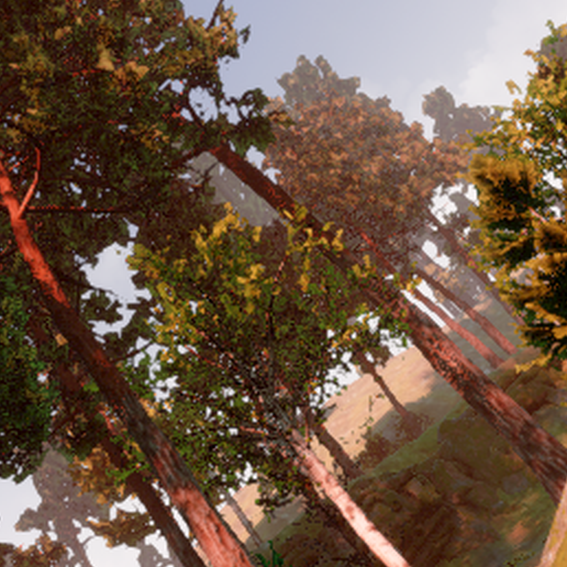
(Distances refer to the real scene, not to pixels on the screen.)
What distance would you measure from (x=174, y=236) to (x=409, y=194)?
27303 mm

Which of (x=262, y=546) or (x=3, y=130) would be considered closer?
(x=3, y=130)

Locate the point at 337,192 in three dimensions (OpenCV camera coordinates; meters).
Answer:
(4.46, -8.66, 65.85)

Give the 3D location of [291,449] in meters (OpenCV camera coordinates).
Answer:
(0.05, 6.06, 26.97)

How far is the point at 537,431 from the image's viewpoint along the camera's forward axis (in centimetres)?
3070

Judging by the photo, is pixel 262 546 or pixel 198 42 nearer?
pixel 198 42

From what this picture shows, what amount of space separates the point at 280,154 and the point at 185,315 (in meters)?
44.5

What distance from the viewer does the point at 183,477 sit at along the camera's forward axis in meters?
20.4

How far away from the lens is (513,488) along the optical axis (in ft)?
136

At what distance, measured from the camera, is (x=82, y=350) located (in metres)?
22.8

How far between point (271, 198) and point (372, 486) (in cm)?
1652

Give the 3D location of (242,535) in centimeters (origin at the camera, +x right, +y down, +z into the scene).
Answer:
(-520, 2754, 8015)

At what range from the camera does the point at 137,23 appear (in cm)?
4594

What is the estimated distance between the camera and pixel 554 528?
13.2 m

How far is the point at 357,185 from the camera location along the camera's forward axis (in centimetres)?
6016

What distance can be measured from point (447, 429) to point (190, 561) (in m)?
22.1

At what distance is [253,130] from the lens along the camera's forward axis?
3281 centimetres

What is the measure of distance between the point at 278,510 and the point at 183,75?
1978 inches

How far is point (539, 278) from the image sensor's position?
9.99 metres

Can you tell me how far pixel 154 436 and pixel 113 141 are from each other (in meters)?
14.5

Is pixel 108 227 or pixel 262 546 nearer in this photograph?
pixel 108 227
